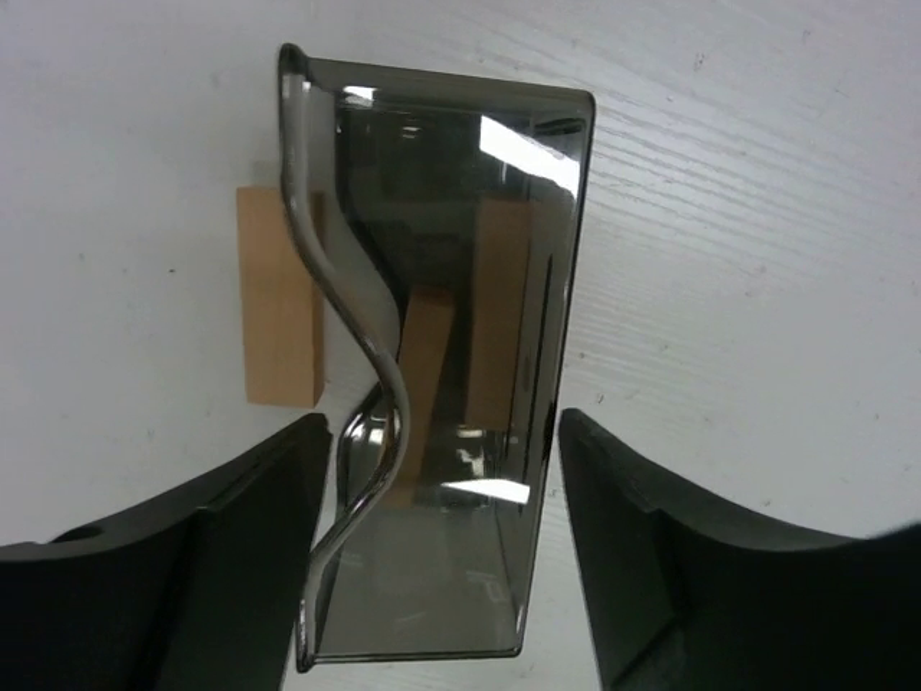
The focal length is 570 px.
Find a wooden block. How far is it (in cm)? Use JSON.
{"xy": [278, 295], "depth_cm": 19.0}
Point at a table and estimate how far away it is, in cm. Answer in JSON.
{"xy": [749, 218], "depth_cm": 19.4}
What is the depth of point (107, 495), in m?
0.232
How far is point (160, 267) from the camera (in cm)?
20.0
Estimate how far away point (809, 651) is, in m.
0.047
